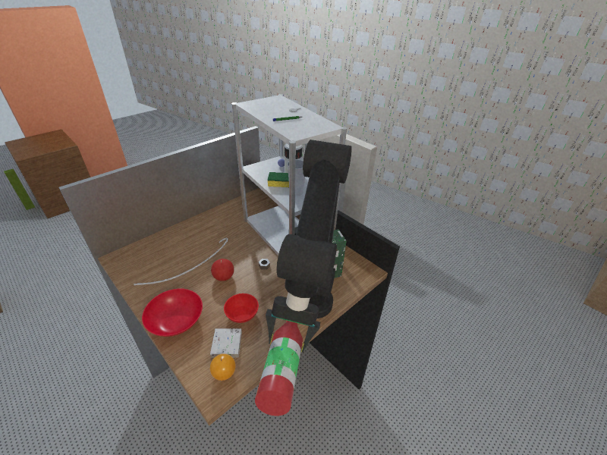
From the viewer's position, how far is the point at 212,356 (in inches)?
39.54

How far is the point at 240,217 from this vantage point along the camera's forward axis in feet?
5.103

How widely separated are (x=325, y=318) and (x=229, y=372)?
0.353 m

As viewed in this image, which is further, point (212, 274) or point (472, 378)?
point (472, 378)

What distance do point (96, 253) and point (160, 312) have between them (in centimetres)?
41.8

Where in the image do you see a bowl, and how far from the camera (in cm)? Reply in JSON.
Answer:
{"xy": [172, 312], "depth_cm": 112.9}

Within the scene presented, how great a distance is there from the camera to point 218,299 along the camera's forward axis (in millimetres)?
1184

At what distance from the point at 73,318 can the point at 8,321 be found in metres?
0.396

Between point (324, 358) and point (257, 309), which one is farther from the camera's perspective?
point (324, 358)

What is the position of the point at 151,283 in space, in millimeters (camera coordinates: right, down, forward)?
(-549, 201, 1226)

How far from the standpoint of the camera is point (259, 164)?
1.386 meters

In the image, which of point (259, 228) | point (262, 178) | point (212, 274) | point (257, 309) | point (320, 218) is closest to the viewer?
point (320, 218)

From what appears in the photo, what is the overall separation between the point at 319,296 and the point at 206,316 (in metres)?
0.381

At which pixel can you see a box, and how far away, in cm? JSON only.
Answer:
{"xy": [226, 342], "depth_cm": 103.0}

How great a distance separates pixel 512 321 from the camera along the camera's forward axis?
2258mm

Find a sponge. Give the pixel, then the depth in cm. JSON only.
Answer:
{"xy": [278, 180], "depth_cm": 123.8}

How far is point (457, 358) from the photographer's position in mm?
2036

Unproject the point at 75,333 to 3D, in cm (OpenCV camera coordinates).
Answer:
(-140.7, 65.3, 209.7)

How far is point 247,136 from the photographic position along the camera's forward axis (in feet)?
5.079

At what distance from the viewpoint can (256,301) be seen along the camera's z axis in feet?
3.711
